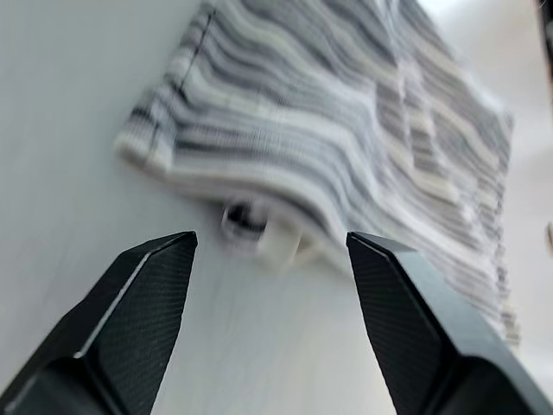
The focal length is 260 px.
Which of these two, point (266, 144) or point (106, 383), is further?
point (266, 144)

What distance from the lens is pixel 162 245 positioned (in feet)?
0.26

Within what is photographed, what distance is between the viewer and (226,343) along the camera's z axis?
0.391ft

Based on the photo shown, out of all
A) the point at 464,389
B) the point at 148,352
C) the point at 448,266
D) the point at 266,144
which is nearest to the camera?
the point at 464,389

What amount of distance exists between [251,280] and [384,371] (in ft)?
0.24

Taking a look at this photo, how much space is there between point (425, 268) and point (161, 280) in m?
0.07

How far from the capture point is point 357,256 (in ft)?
0.29

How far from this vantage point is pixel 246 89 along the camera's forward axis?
0.12 metres

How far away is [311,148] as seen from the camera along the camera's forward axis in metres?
0.12

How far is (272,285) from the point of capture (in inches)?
5.30

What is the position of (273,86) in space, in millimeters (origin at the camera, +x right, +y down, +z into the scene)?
(-1, -66, 127)

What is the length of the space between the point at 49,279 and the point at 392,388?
0.378ft

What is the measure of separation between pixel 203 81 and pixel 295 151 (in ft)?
0.16

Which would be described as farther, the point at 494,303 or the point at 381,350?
the point at 494,303

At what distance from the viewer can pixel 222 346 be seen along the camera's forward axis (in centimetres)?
11.8

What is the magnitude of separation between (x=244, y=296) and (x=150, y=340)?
0.196 ft

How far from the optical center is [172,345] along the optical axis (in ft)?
0.27

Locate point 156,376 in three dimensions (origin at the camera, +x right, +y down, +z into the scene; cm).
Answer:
(-3.3, 4.3, 7.2)

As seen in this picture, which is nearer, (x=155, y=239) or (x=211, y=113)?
(x=155, y=239)

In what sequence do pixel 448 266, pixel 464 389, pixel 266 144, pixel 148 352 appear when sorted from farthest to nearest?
pixel 448 266 > pixel 266 144 > pixel 148 352 > pixel 464 389

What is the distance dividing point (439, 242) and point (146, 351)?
0.20 meters

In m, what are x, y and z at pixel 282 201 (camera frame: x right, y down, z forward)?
(0.003, -0.008, 0.106)

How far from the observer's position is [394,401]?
0.07 metres
